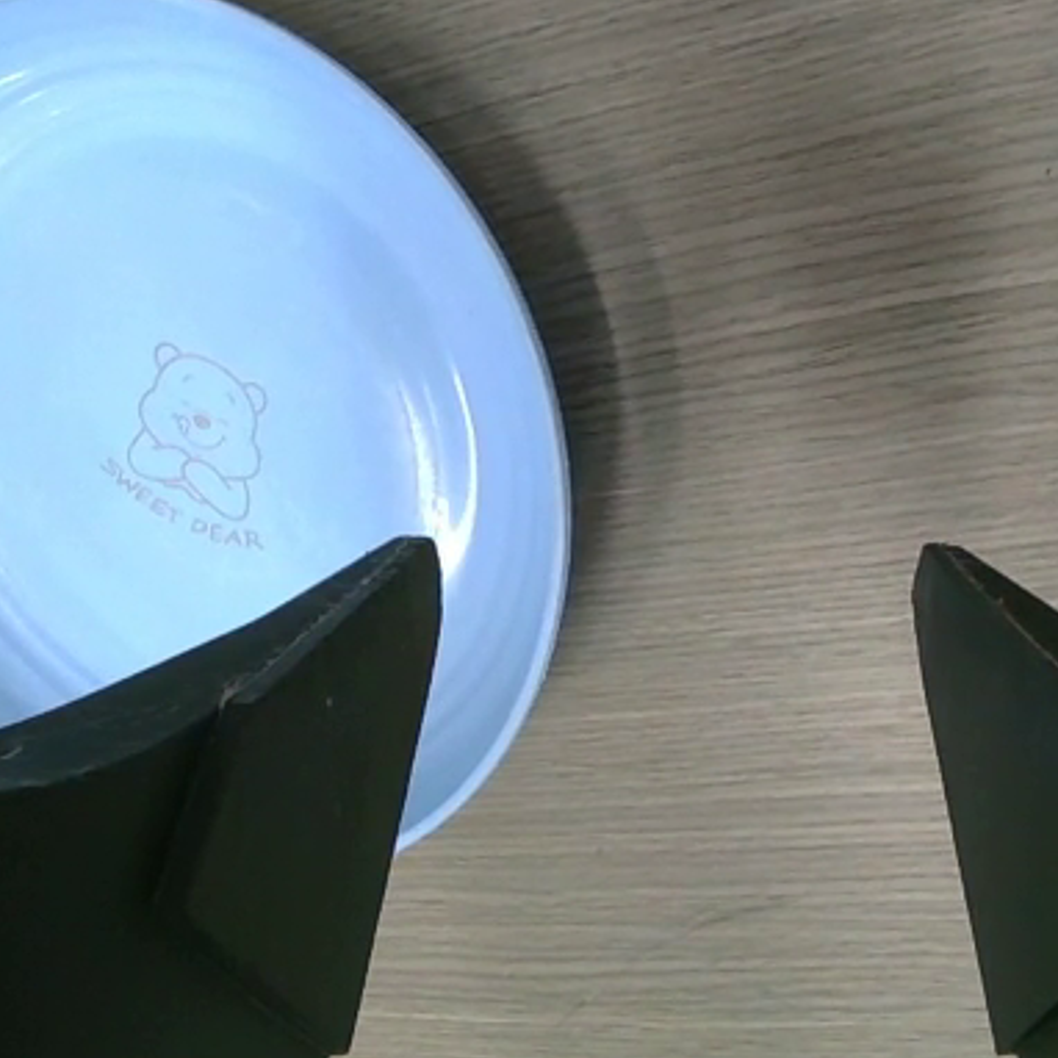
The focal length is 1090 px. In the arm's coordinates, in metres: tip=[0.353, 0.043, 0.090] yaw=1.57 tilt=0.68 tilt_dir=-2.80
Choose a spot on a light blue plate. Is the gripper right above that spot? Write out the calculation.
Light blue plate: at (167, 336)
Where the gripper would land: (772, 439)
Offset right in the image: about -0.136 m
Offset up in the image: about 0.015 m
Image right, in the arm's axes = (cos(yaw), sin(yaw)) = (cos(1.57), sin(1.57)) = (0.001, 1.000)
Image up, in the arm's axes = (-sin(yaw), cos(yaw)) = (-1.000, 0.001)
Move = offset right * image right + offset up * image up = -0.136 * (0.001, 1.000) + 0.015 * (-1.000, 0.001) = (-0.015, -0.136) m
Target = tip + move = (0.353, 0.043) + (-0.015, -0.136) = (0.338, -0.093) m
Length of the move = sqrt((-0.015)^2 + (-0.136)^2) = 0.137 m
Lined up (within 0.02 m)? 0.137 >= 0.02, so no
